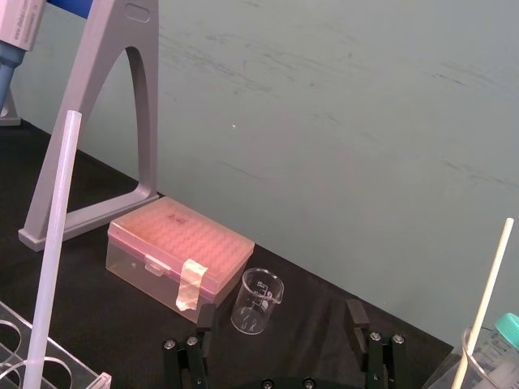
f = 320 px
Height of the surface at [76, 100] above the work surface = 14 centimeters
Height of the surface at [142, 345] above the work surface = 0 centimeters
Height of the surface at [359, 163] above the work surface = 9 centimeters
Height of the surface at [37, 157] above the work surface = 0 centimeters
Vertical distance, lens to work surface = 23 centimeters
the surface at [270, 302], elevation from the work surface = 4 centimeters
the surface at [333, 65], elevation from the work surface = 24 centimeters
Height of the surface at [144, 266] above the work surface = 3 centimeters
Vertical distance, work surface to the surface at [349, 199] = 2 centimeters
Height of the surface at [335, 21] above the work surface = 31 centimeters
